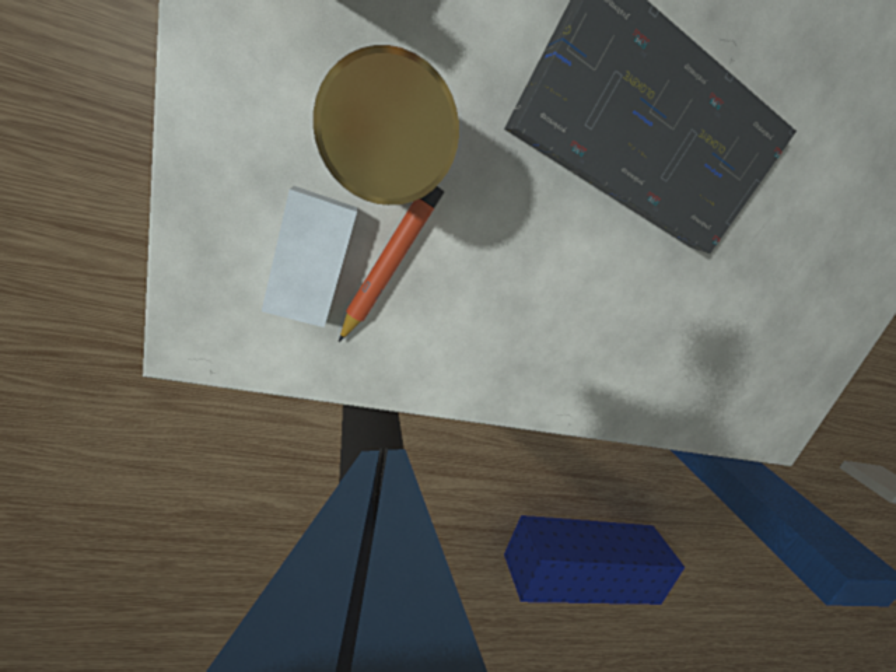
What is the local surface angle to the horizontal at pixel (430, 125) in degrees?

Around 0°

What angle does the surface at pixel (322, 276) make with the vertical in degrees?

Around 90°

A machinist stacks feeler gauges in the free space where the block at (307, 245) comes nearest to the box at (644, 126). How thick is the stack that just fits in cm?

Around 12.6 cm

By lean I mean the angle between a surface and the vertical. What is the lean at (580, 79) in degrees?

Around 90°

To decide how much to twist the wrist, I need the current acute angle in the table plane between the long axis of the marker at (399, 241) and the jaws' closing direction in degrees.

Around 54°

